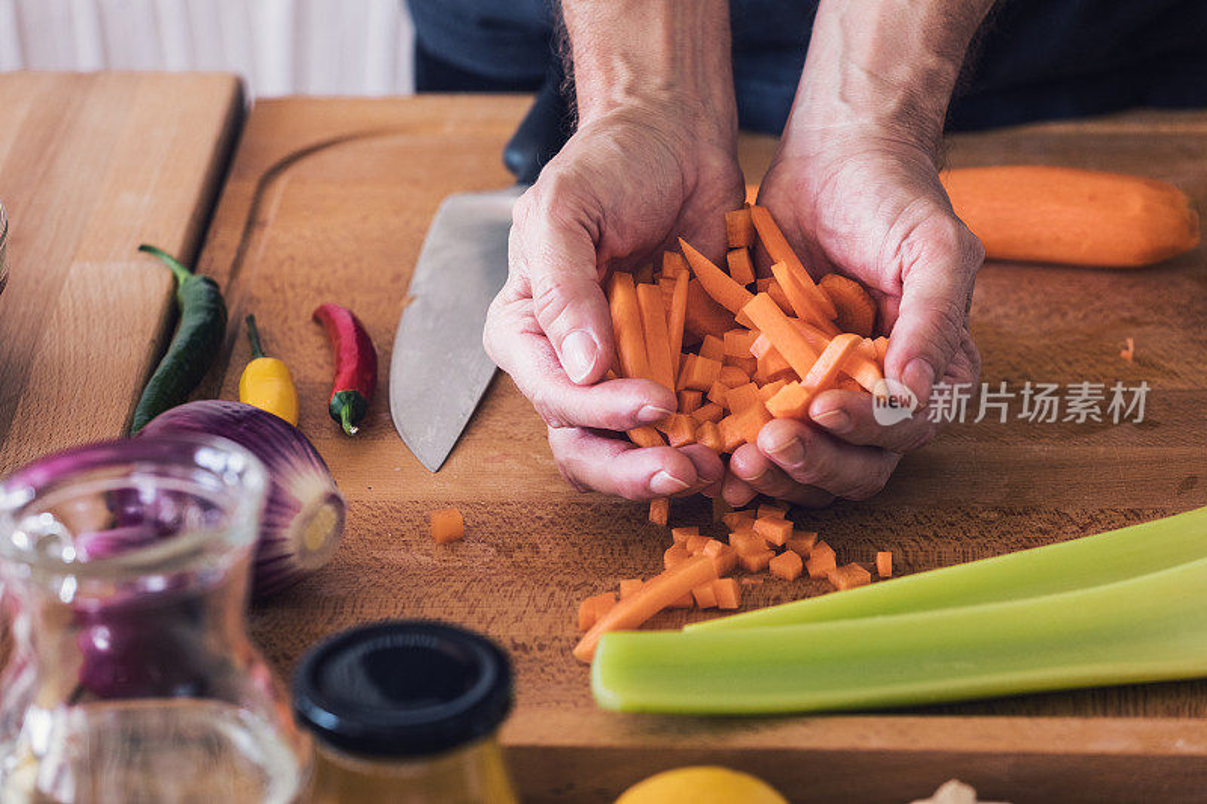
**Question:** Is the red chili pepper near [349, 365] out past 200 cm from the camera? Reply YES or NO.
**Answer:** NO

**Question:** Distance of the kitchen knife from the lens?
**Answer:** I'd estimate 91.4 cm.

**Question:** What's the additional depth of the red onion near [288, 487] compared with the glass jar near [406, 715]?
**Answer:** 16.5 cm farther.

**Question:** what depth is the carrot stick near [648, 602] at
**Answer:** Its depth is about 71.9 cm.

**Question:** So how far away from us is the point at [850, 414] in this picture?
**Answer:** Estimated at 74.6 cm.

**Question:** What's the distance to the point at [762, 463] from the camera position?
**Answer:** I'd estimate 75.2 cm.

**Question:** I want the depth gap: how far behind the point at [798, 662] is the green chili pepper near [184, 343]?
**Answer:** The gap is 19.6 cm.

